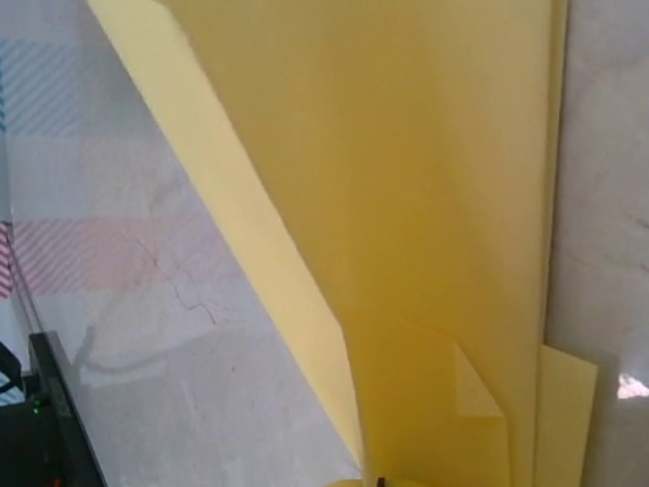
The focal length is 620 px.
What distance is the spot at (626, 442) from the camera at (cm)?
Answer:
6.3cm
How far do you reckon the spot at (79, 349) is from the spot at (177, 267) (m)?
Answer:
0.186m
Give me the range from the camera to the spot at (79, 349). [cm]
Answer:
34.5cm
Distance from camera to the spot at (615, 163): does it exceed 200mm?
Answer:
no
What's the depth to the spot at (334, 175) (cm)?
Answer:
8.6cm
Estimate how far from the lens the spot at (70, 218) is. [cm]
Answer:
33.5cm
